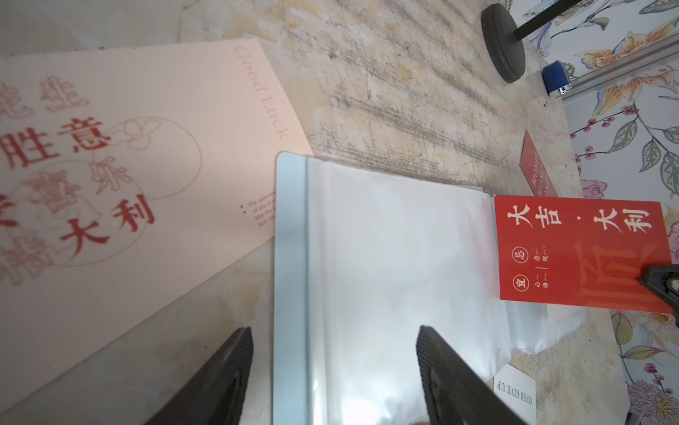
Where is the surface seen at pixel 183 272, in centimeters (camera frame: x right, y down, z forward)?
(-6.1, 2.4, 9.4)

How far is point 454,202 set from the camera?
0.660 feet

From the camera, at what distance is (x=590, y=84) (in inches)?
24.02

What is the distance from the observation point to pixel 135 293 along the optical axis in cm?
8.5

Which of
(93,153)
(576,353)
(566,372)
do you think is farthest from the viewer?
(576,353)

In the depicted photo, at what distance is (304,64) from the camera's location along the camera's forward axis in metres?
0.15

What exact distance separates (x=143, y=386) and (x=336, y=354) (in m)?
0.08

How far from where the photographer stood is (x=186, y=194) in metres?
0.10

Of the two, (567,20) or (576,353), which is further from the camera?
(567,20)

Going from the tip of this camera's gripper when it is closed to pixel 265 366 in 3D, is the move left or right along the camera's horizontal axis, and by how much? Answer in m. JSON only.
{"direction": "left", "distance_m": 0.032}

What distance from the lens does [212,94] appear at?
0.365 ft

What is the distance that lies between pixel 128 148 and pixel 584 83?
3.069 feet

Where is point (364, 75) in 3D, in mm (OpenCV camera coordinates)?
(21, -91, 176)

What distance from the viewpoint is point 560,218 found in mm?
211

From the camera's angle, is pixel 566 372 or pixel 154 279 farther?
pixel 566 372

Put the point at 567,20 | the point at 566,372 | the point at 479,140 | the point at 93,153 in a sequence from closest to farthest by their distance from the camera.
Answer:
the point at 93,153 → the point at 479,140 → the point at 566,372 → the point at 567,20

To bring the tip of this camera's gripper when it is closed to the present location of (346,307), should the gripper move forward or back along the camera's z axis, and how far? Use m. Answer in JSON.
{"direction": "forward", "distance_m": 0.032}

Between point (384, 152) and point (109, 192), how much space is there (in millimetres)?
150

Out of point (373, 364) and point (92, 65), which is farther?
point (373, 364)

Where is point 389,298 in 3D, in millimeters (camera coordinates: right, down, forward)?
(32, 51, 142)

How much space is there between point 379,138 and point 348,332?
0.12m

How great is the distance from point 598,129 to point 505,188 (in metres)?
0.57

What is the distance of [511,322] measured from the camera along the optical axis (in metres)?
0.22

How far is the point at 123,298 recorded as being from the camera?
8.3 centimetres

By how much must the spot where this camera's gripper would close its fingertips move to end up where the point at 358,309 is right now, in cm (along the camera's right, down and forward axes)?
(1.2, 0.2, 3.5)

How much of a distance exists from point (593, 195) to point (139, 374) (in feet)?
2.94

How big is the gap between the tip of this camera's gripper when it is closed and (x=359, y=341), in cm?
3.9
